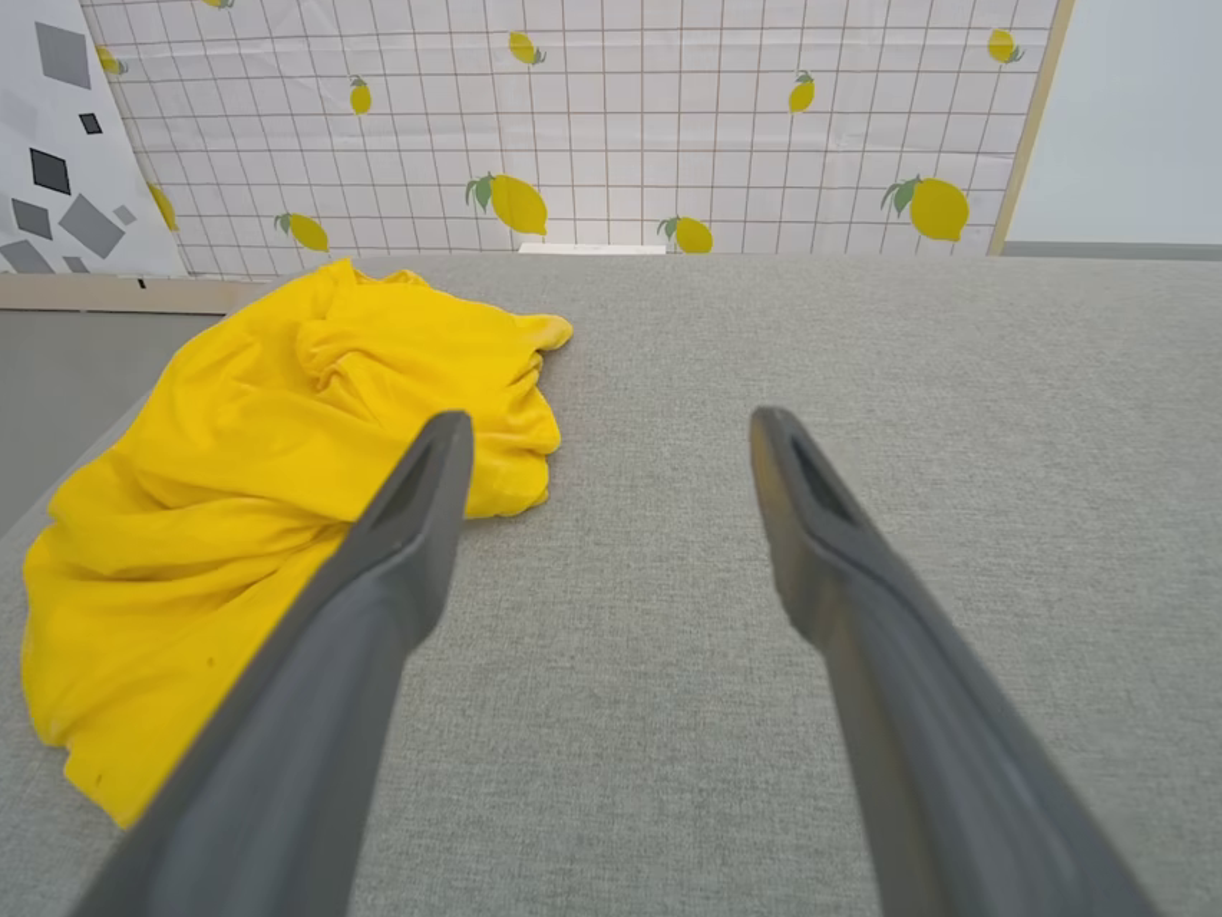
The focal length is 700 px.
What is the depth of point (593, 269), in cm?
49.3
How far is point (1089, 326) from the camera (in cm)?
39.2
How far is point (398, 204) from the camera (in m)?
1.022
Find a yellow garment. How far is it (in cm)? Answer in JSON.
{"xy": [200, 520], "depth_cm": 25.0}
